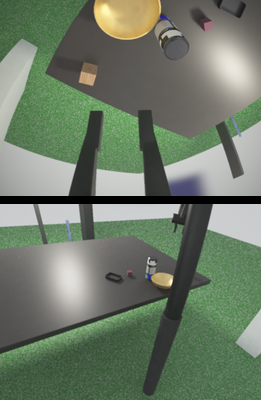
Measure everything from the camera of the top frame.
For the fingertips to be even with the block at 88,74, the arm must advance 9.6 in.
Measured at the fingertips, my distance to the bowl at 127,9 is 11.4 in.
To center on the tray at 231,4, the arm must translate right.
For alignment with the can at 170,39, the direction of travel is right.
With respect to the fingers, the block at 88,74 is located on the left.
